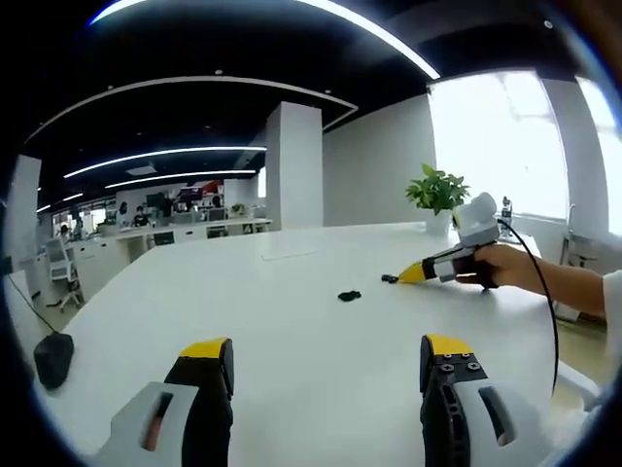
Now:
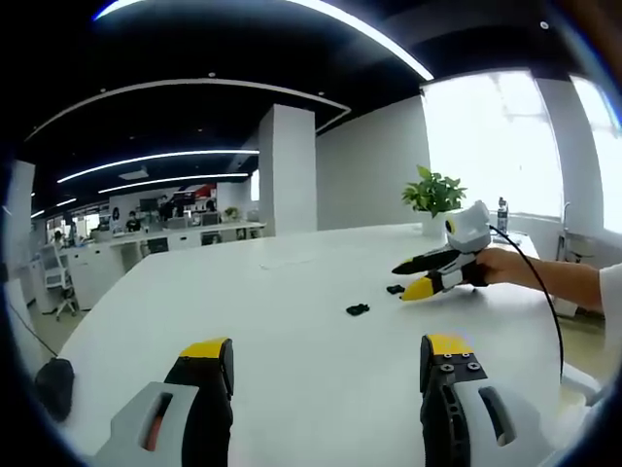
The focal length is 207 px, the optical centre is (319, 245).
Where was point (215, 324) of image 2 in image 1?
[213, 305]
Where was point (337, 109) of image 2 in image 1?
[344, 107]
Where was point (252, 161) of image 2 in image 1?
[259, 158]
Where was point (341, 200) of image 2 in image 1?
[347, 198]
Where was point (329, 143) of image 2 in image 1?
[336, 141]
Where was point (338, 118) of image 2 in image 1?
[345, 116]
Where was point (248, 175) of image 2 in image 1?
[255, 172]
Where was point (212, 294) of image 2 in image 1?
[213, 280]
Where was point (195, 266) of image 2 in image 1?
[199, 256]
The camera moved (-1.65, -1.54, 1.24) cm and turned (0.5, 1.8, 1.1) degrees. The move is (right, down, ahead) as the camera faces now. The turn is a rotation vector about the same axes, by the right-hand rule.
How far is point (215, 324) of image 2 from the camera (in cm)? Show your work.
Same point in image 1: (213, 305)
Lens distortion: too large to triangulate
Estimated depth ≈ 22.9 cm
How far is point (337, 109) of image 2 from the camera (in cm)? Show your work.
Same point in image 1: (344, 107)
Lens distortion: too large to triangulate
Estimated depth ≈ 302.9 cm
